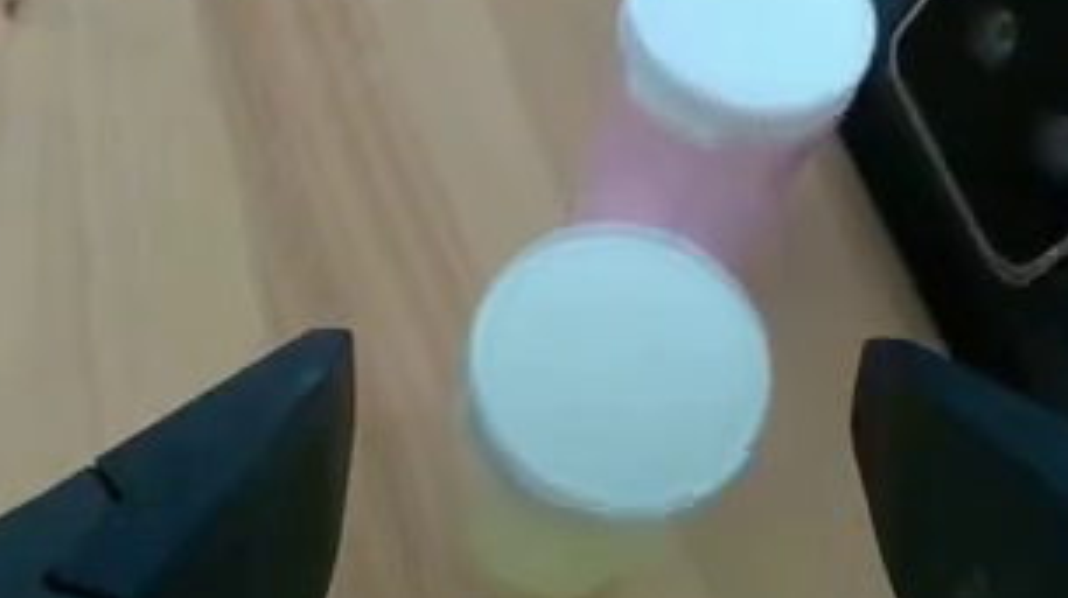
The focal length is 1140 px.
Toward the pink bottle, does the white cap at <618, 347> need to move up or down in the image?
Up.
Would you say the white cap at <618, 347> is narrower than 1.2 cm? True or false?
False.
